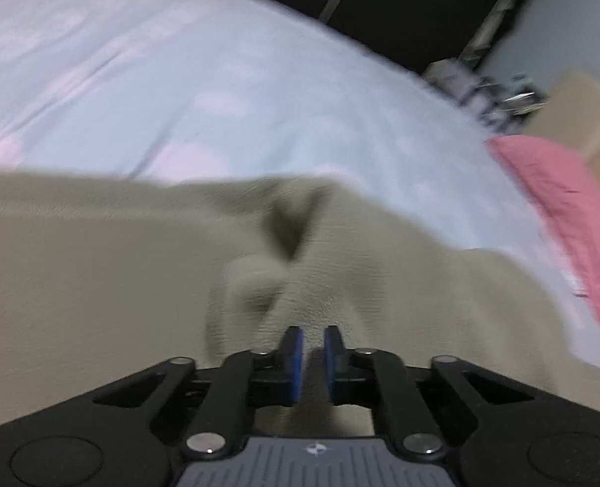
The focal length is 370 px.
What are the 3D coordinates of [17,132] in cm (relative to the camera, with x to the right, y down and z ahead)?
(-24.4, -9.5, 23.3)

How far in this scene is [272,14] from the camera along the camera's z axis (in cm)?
98.4

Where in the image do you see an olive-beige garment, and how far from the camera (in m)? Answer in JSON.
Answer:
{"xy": [65, 292], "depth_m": 0.162}

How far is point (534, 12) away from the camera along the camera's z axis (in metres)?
1.71

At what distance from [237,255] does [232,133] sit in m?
0.21

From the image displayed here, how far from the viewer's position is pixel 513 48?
1875 millimetres

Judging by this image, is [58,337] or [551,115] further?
[551,115]

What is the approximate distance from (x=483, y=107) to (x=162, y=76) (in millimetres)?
1661

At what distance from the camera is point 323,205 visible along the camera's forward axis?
19.9 cm

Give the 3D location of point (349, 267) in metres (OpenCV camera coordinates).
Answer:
(0.025, 0.012, 0.182)

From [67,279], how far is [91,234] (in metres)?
0.04

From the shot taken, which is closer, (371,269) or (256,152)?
(371,269)

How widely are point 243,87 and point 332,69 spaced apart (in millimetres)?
383

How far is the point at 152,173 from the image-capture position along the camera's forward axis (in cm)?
28.4

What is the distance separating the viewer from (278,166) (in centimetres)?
38.7

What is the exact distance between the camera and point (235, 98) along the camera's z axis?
455 mm

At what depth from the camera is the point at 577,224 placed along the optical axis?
0.75 meters

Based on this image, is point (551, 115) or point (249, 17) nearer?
point (249, 17)
